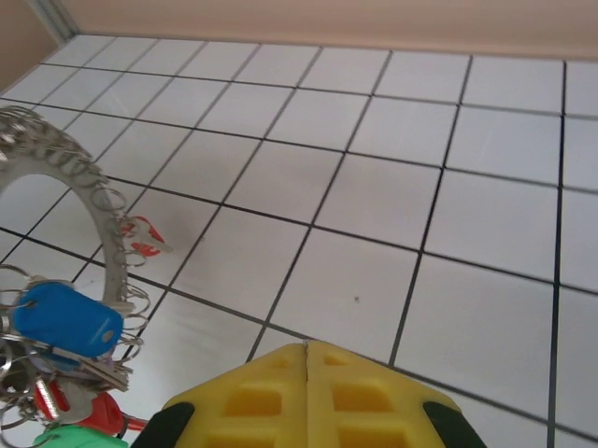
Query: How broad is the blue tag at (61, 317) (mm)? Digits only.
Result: 23
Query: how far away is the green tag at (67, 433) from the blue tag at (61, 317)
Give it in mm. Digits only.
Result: 48
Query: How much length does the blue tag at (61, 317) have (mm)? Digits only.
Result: 47
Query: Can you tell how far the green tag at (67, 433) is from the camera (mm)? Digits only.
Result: 150
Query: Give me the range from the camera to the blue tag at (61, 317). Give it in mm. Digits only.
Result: 149
